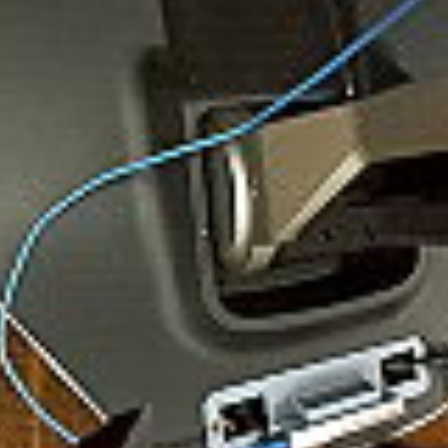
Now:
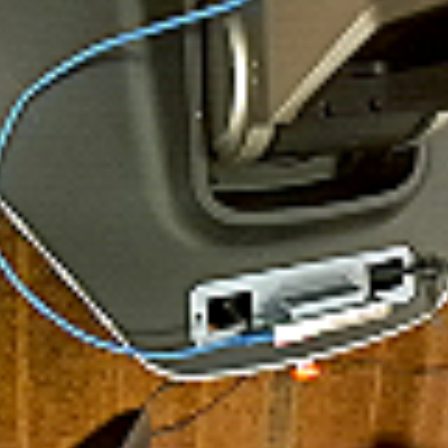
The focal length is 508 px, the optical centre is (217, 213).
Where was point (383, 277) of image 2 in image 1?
[396, 370]
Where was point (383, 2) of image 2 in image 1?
[369, 145]
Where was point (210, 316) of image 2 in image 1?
[225, 424]
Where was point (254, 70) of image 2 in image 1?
[254, 197]
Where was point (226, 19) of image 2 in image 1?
[226, 147]
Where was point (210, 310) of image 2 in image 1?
[224, 418]
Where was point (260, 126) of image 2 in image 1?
[263, 244]
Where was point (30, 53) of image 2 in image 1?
[45, 183]
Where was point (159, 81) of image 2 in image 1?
[165, 200]
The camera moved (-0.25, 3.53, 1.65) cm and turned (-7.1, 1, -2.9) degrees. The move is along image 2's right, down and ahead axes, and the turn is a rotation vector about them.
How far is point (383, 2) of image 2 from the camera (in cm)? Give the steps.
Match in image 1: (369, 145)
Lens distortion: small
With the camera's turn undone = (369, 145) rotated by (7.1, -1, 2.9) degrees = (368, 88)
Parallax in y = 88 - 2 = 86 px
Pixels from centre = 88 - 213 = -125 px
Depth = (focal length * move down - pixels from centre * move ahead) / parallax = (508 * 3.53 - (-125) * 1.65) / 86 = (1793.24 - (-206.25)) / 86 = 1999.49 / 86 = 23.2 cm
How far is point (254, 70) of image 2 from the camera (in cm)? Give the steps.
Match in image 1: (254, 197)
Lens distortion: small
With the camera's turn undone = (254, 197) rotated by (7.1, -1, 2.9) degrees = (248, 135)
Parallax in y = 135 - 70 = 65 px
Pixels from centre = 135 - 213 = -78 px
Depth = (focal length * move down - pixels from centre * move ahead) / parallax = (508 * 3.53 - (-78) * 1.65) / 65 = (1793.24 - (-128.7)) / 65 = 1921.94 / 65 = 29.6 cm
